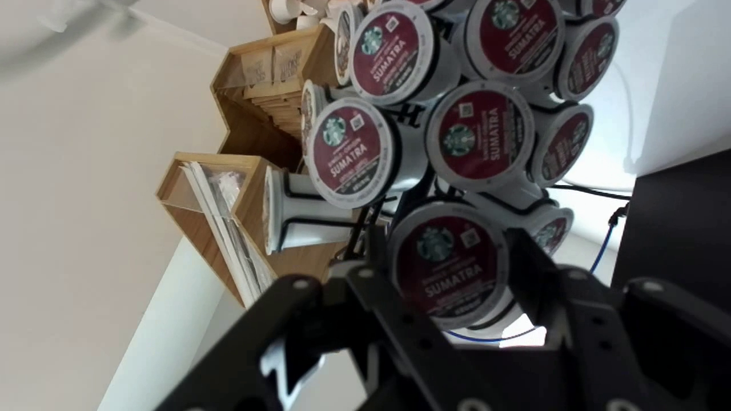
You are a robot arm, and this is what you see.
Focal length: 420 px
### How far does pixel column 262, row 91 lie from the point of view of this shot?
around 44.8 cm

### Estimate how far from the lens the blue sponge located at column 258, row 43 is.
The camera can't see the blue sponge from here.

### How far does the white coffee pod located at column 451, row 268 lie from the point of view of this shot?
around 15.3 cm

